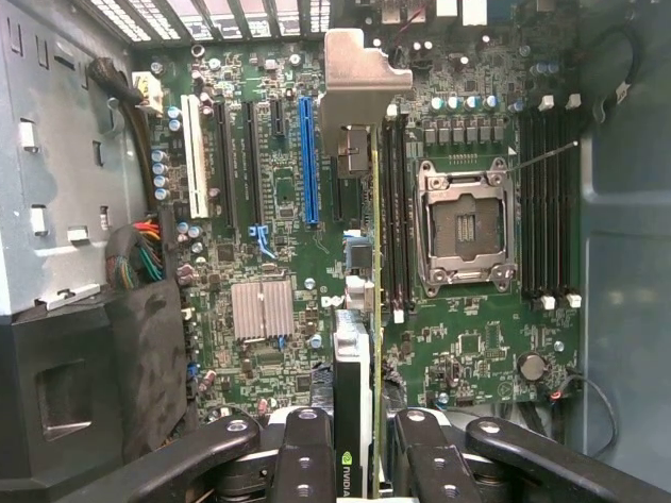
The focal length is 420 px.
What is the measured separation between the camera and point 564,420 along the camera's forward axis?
1.146 ft

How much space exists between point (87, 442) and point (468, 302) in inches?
10.30

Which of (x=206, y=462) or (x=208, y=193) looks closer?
(x=206, y=462)

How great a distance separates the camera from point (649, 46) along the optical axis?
25.2cm

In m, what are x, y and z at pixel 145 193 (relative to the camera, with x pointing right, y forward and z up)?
(-0.140, 0.306, 0.043)

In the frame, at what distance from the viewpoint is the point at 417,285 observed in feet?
1.058

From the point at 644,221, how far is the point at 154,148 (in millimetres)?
336

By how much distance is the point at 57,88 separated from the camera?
8.39 inches

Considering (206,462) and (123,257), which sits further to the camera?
(123,257)

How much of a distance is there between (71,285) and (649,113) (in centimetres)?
34.8

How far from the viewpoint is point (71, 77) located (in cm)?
22.5

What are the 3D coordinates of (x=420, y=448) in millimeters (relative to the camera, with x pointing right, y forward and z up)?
(18, 90, -43)

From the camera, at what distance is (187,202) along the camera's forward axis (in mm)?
310

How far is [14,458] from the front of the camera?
173mm

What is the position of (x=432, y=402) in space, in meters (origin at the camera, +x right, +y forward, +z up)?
(0.077, 0.329, -0.119)

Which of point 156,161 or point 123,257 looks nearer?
point 123,257

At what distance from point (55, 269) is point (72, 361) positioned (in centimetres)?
4.6

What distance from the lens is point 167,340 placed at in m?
0.265

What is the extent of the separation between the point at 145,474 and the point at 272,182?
0.823 feet

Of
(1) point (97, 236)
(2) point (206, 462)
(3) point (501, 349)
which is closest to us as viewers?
(2) point (206, 462)

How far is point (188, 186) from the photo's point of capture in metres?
0.310

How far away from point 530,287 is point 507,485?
0.841ft

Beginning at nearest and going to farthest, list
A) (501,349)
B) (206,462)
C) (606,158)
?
(206,462) < (606,158) < (501,349)
